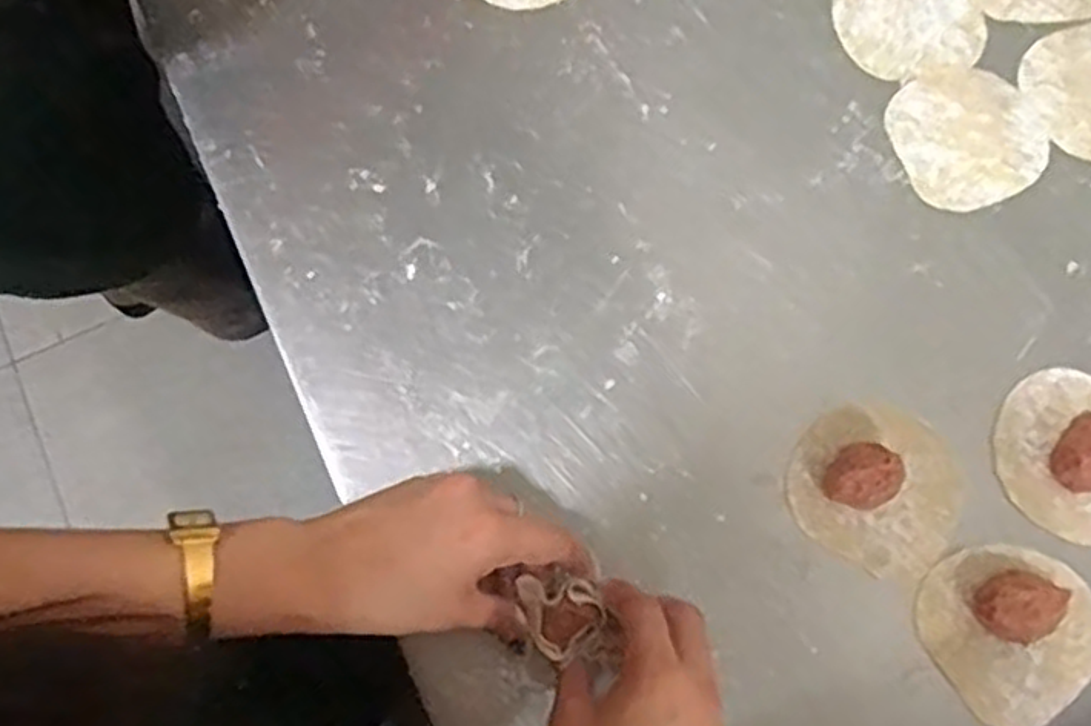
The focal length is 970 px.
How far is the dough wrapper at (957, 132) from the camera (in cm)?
53.2
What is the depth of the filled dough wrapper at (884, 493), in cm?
47.7
